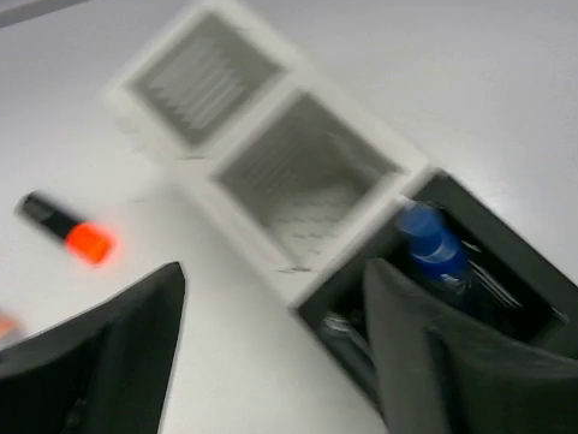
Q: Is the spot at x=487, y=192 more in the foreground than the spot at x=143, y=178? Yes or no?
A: yes
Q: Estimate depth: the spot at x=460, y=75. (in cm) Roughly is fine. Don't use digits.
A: thirty-eight centimetres
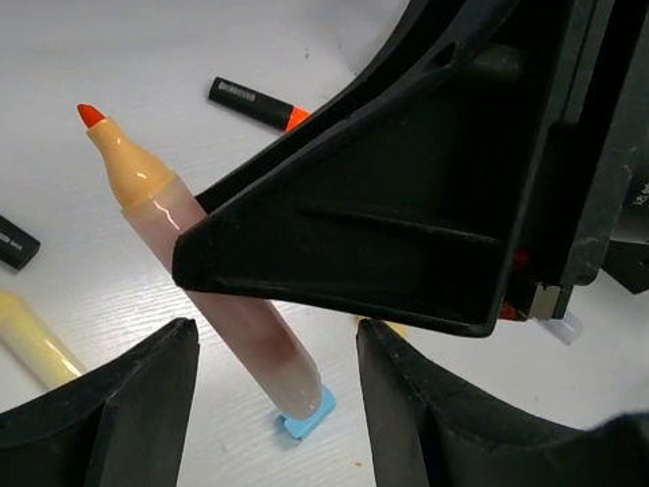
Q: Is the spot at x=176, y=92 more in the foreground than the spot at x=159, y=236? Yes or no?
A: no
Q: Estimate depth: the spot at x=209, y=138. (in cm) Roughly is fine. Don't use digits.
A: forty-four centimetres
